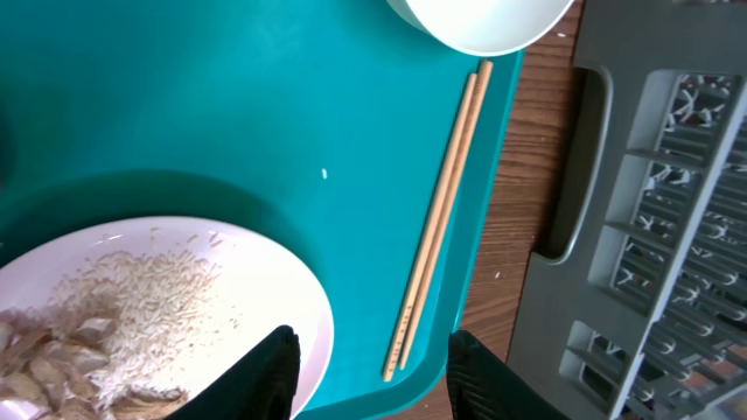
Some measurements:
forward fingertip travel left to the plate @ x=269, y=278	11.3 centimetres
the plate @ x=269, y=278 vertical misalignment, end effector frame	6.2 centimetres down
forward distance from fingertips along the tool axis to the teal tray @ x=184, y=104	11.3 centimetres
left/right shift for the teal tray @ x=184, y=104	9.0 centimetres left
